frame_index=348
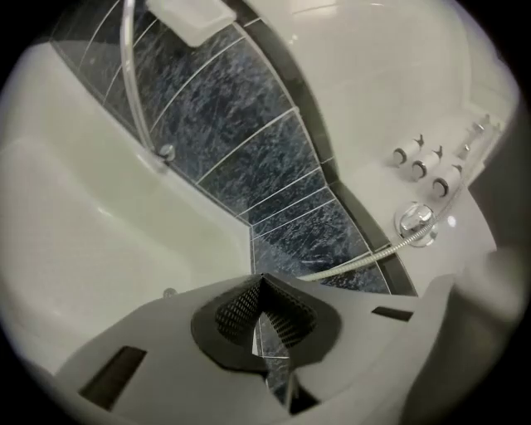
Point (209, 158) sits 36.3 centimeters from the camera.
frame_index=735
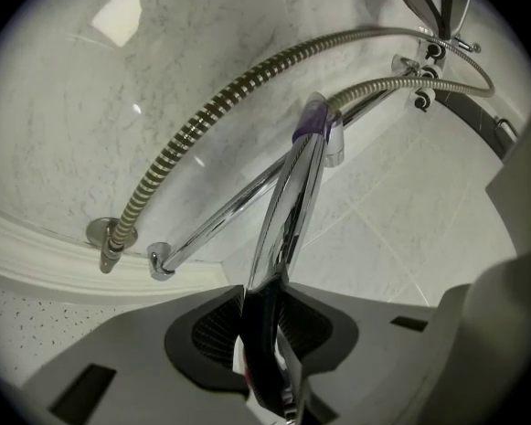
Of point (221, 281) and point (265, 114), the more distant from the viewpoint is point (221, 281).
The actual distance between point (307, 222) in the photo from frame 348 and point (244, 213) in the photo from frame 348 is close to 27.5 centimeters.
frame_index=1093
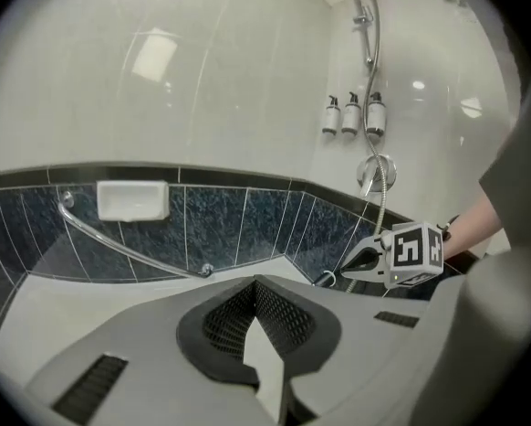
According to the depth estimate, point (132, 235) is 34.6 centimeters from the camera.
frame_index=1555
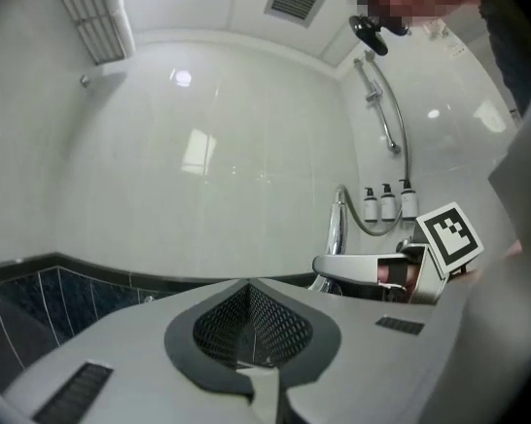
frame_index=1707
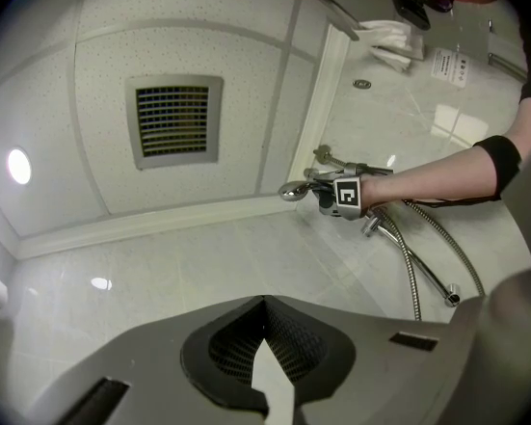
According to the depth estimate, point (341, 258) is 52.8 centimeters from the camera.
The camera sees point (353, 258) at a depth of 47.7 centimeters.
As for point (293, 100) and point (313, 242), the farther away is point (313, 242).
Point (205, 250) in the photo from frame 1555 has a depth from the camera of 48.2 centimeters.
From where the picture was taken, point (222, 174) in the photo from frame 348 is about 40.8 centimeters away.
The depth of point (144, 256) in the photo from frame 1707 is 37.0 centimeters.
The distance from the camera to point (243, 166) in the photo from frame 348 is 39.8 centimeters.
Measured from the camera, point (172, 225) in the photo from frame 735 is 19.0 centimeters away.
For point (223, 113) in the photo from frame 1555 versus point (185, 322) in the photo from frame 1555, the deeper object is point (223, 113) in the photo from frame 1555.
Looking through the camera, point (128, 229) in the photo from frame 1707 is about 40.3 centimeters away.
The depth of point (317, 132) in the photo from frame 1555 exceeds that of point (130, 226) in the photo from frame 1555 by 28.1 centimeters.
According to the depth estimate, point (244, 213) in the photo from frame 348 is 56.2 centimeters from the camera.
